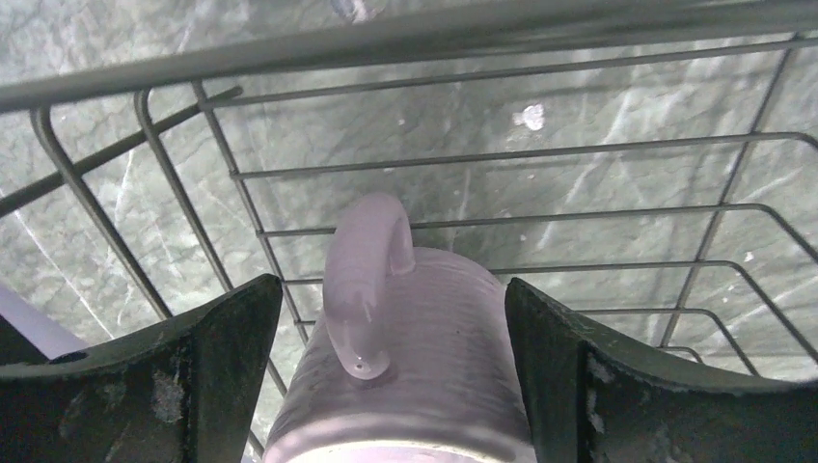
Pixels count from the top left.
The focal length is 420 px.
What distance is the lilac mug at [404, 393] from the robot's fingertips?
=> 41 millimeters
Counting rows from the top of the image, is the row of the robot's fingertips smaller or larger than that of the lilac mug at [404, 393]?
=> smaller
